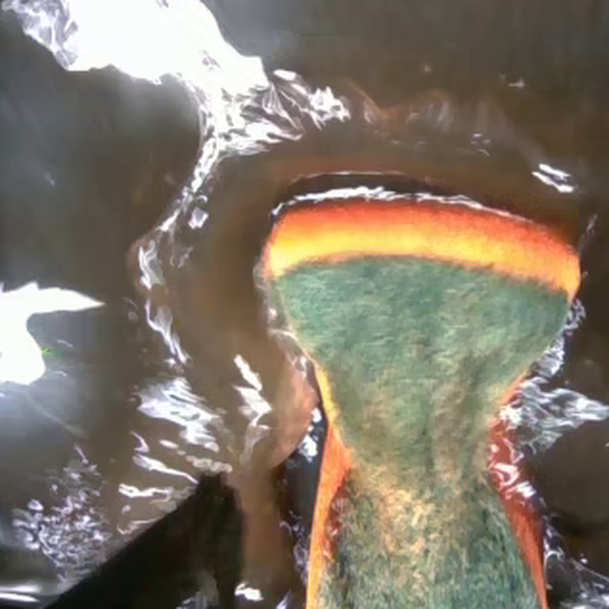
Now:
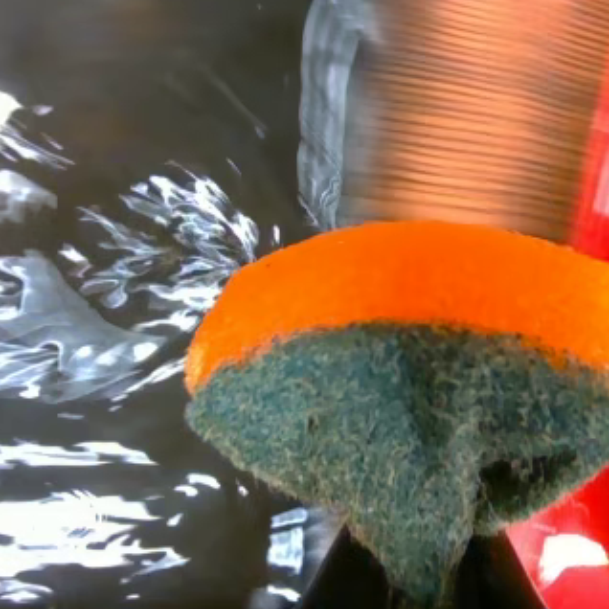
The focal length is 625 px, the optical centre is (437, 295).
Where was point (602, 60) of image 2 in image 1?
out of view
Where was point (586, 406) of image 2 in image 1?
on the gripper
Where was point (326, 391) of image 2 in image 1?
moved
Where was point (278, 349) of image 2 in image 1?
moved
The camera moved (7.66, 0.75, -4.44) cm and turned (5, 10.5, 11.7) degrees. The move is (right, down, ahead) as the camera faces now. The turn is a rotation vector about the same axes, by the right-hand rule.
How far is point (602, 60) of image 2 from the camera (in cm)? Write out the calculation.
Match in image 1: out of view, so can't triangulate
Depth ≈ 18.9 cm
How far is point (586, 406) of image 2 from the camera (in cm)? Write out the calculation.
Match in image 1: it moves with the camera, so can't triangulate
Depth ≈ 7.3 cm
